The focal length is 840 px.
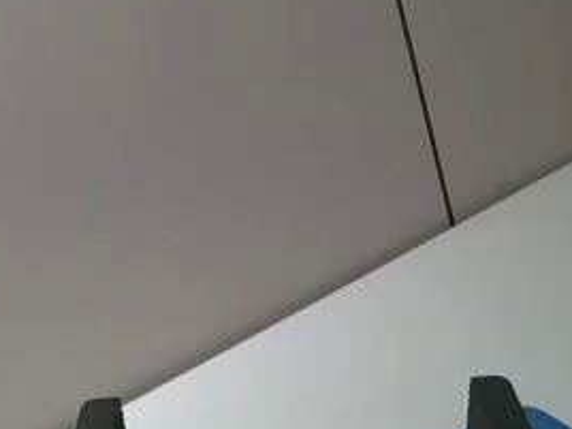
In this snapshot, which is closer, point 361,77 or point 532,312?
point 532,312

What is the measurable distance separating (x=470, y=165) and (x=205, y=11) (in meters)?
0.26

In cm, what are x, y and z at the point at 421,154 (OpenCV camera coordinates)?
(10.3, -4.6, 64.5)

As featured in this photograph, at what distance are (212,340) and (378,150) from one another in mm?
183

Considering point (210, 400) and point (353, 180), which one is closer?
point (210, 400)

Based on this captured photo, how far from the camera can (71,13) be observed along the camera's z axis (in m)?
0.49

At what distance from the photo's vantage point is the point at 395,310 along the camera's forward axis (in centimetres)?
58.0

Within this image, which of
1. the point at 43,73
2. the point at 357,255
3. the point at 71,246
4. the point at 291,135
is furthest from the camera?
the point at 357,255

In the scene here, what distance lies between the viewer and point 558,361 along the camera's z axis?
49.2cm

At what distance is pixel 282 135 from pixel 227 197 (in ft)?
0.19

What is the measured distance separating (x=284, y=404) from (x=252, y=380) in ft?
0.12

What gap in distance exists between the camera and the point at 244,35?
1.809 ft

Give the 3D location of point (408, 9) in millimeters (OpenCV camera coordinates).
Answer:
(90, -150, 609)

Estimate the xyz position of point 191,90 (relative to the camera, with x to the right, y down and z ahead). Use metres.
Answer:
(-0.062, -0.081, 0.542)

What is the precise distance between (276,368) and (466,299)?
13.4 centimetres

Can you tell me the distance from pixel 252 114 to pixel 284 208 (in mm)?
73

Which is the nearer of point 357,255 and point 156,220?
point 156,220

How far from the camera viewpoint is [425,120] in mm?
641

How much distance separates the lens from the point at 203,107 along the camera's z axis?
549mm

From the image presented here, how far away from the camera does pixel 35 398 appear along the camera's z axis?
53.9cm

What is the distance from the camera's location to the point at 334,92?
595mm

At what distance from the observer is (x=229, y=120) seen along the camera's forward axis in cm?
56.1

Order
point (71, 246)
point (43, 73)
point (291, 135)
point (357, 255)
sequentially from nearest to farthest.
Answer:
point (43, 73) → point (71, 246) → point (291, 135) → point (357, 255)
